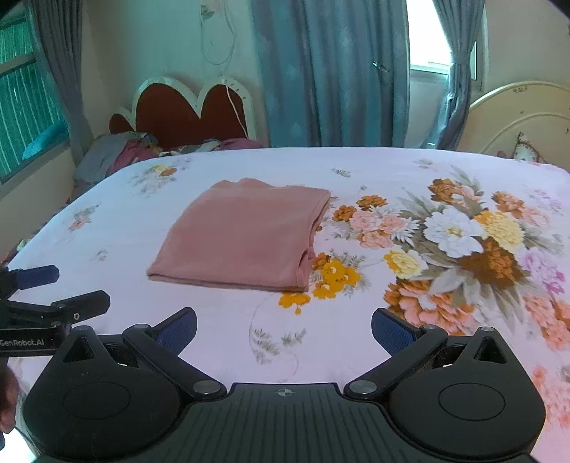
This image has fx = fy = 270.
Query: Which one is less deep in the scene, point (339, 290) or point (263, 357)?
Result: point (263, 357)
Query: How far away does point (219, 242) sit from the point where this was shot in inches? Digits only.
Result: 16.4
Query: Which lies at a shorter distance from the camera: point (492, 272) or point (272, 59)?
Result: point (492, 272)
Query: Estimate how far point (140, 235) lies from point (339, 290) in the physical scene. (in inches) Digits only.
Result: 15.4
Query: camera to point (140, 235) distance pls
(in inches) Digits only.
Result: 18.7
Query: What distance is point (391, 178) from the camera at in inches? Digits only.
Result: 21.0
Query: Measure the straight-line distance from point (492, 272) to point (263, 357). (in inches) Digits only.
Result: 13.2
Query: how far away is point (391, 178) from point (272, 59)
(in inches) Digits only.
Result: 46.5
